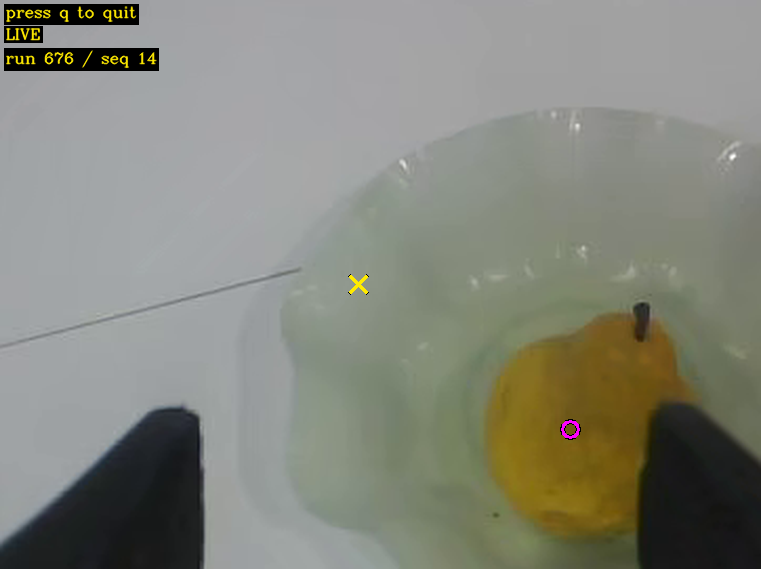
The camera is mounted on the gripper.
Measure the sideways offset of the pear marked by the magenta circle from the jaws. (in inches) 2.0in right
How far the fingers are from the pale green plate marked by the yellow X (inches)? 11.2in
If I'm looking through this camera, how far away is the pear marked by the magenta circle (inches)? 13.0in
